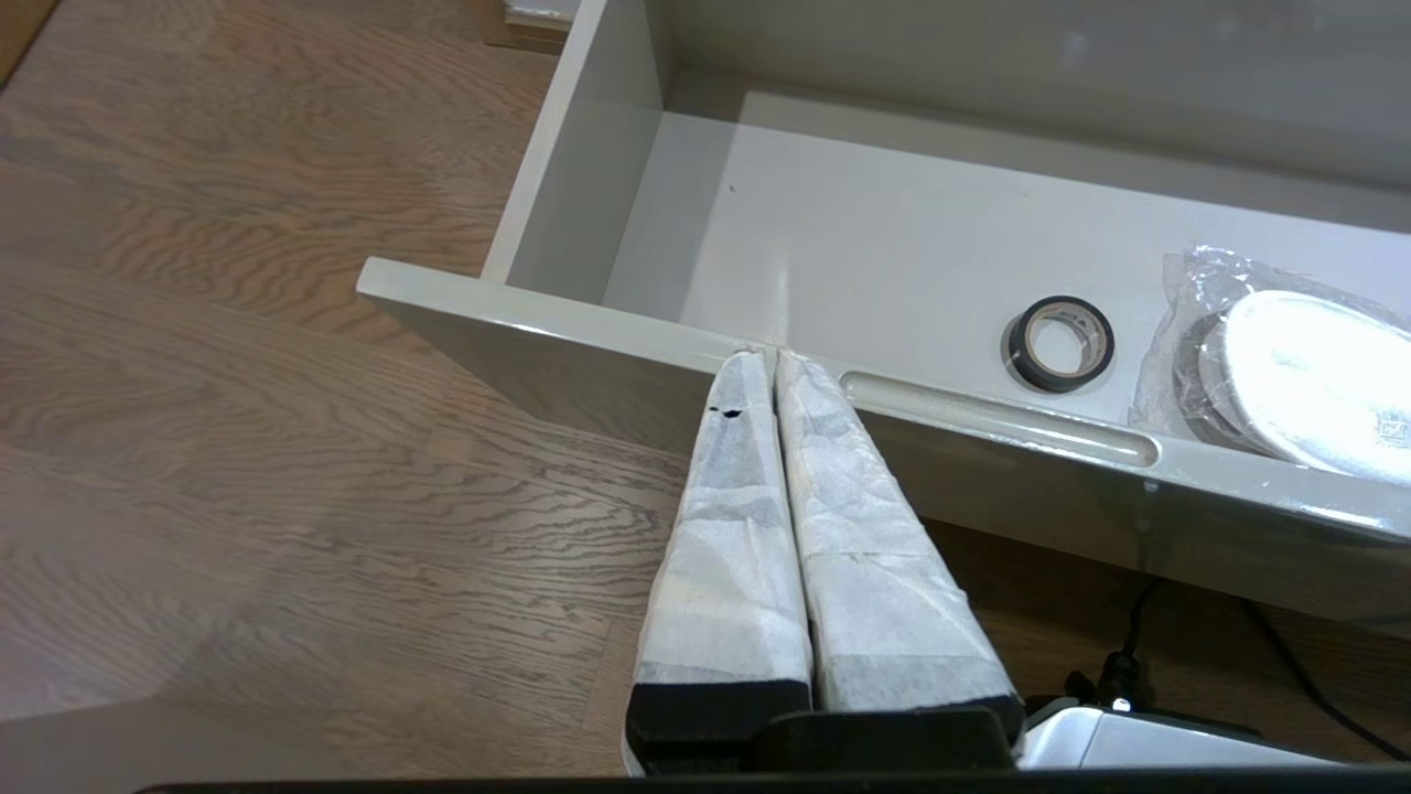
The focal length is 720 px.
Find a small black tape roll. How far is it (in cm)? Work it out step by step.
Location: (1065, 310)
Opposite edges: (1025, 379), (1096, 309)
Apparent size = √((1096 - 1025)² + (379 - 309)²) = 100 px
Real size ≈ 7.0 cm
Depth = focal length · real size / apparent size = 720 · 7.0 / 100 = 50.4 cm
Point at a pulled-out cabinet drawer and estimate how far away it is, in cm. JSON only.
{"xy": [762, 205], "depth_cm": 55.1}
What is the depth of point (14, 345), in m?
1.06
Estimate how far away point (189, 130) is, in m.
1.13
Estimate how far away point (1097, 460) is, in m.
0.27
